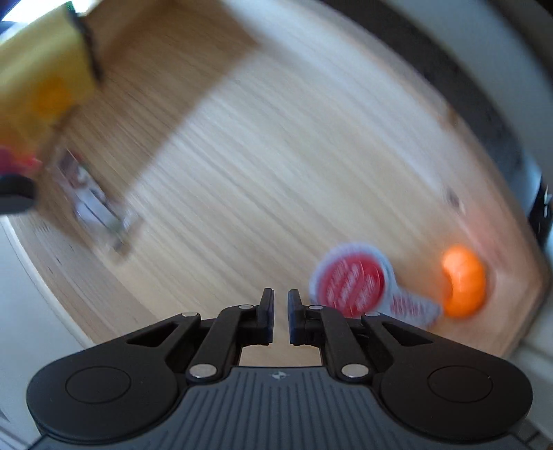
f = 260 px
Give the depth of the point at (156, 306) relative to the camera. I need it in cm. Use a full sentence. The point at (156, 306) is at a depth of 19.7 cm.
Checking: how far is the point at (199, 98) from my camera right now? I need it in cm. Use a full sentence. The point at (199, 98) lies at roughly 17.2 cm from the camera.
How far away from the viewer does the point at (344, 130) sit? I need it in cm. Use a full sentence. From the viewpoint of this photo, the point at (344, 130) is 17.4 cm away.
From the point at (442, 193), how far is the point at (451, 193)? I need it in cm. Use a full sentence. Measured point to point, the point at (442, 193) and the point at (451, 193) are 1.0 cm apart.
